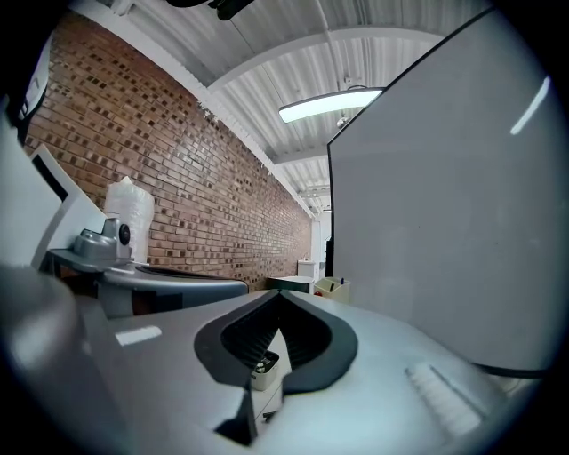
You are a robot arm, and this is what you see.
How far does the camera sit from the spot at (341,203)?
0.58 m
Distance of the spot at (203,243) from the lens?
1.13 m
depth from camera for the spot at (283,267)
2.69 m
What depth would a depth sensor at the camera report for the spot at (218,115)?
1.20 m
I'm checking: the spot at (292,250) further than 2 m from the camera? True or false?
true
